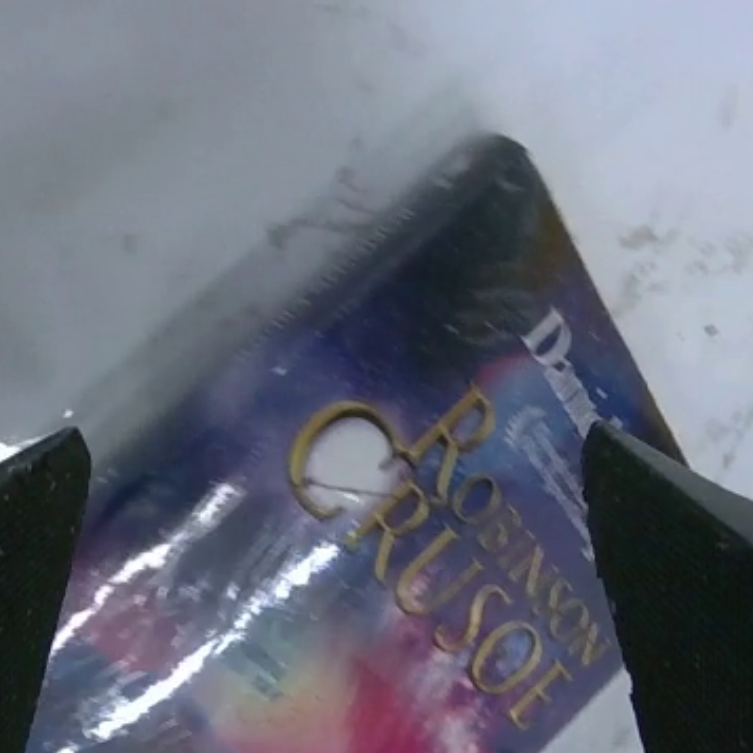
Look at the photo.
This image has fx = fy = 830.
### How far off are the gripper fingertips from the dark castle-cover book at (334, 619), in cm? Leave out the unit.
5.4

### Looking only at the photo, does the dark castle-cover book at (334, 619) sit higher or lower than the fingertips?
lower

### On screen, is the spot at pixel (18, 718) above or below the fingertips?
below

